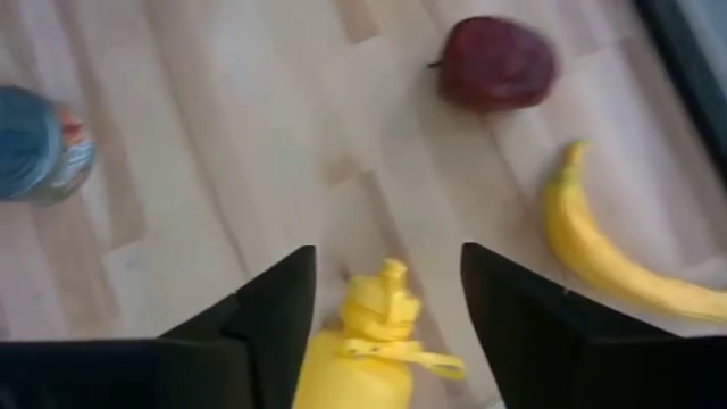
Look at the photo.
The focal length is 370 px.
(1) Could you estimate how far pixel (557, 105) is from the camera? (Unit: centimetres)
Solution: About 27.8 cm from the camera.
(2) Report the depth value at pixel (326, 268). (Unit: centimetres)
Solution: Depth: 27.6 cm.
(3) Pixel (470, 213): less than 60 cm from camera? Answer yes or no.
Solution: yes
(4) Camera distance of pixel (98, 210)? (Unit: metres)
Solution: Roughly 0.288 m.
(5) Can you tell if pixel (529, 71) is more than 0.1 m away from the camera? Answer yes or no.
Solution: yes
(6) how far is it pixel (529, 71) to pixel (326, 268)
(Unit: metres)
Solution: Estimated: 0.192 m.
